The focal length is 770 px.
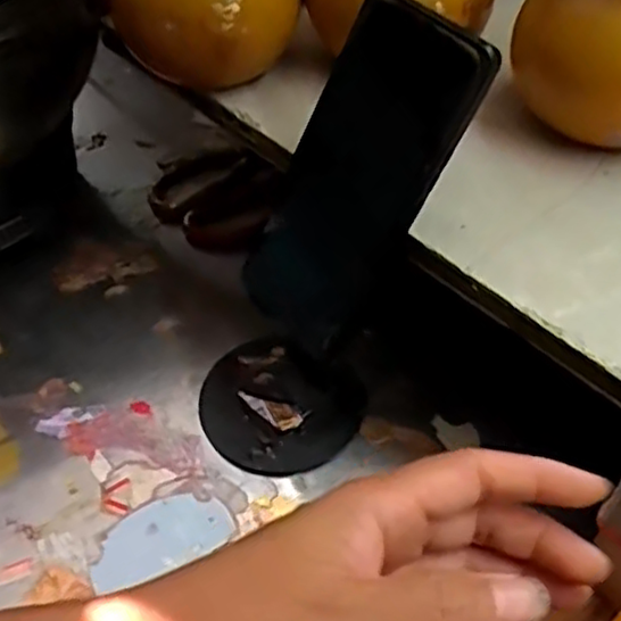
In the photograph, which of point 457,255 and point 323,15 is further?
point 323,15

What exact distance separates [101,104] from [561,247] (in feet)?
1.522

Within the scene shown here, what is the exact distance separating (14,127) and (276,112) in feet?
0.505

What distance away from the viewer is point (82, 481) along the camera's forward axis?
16.22 inches

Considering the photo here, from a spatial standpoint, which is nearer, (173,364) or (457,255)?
(457,255)

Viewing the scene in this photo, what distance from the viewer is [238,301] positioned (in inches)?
19.37

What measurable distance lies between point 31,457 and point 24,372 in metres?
0.059

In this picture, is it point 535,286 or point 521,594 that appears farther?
point 535,286

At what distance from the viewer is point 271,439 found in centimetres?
42.5

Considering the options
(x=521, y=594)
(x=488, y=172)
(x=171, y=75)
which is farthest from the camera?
(x=171, y=75)

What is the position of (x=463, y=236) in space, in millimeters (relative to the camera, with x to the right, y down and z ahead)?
(70, -34, 350)

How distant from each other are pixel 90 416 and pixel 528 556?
26.3cm

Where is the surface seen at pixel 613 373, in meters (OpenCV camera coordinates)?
(0.118, 0.024, 0.296)

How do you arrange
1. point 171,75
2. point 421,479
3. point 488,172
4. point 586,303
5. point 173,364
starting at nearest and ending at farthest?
point 421,479
point 586,303
point 488,172
point 171,75
point 173,364

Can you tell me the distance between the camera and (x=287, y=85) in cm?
43.3

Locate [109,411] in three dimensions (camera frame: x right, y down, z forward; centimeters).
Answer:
(-11.4, 5.7, 44.0)

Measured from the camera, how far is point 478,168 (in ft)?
1.226

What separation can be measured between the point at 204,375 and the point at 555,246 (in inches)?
8.63

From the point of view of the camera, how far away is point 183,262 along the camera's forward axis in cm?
53.5

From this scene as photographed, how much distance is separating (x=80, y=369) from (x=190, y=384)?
0.222ft

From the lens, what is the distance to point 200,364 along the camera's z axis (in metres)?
0.463

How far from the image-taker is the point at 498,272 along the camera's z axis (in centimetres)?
33.3

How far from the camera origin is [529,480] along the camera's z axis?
258 mm
